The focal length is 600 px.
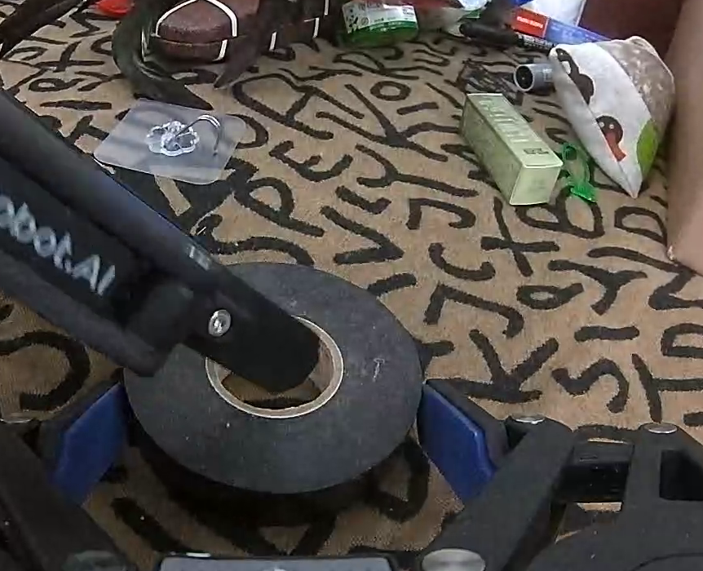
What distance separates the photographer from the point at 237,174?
0.783 feet

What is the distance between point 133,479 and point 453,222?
6.20 inches

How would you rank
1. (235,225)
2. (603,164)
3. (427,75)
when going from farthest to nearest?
(427,75) → (603,164) → (235,225)

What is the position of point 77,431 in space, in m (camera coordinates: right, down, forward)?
(-0.047, 0.026, 0.097)

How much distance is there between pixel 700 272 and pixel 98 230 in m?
0.26

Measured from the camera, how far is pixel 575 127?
0.30 metres

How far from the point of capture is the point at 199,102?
271mm

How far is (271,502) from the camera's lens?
117mm

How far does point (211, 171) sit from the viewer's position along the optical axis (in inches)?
9.33

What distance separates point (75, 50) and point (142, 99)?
0.255 feet

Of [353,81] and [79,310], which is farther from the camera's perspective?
[353,81]

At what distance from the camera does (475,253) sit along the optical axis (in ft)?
0.76

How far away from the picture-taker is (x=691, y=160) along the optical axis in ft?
0.86

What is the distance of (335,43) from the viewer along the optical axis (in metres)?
0.35

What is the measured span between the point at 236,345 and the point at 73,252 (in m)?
0.04

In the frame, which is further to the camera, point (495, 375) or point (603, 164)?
point (603, 164)

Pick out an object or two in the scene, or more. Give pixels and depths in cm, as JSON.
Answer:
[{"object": "letter-patterned counter", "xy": [625, 302], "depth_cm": 22.4}]

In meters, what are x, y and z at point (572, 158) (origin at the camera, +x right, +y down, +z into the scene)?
(0.116, -0.064, 0.298)
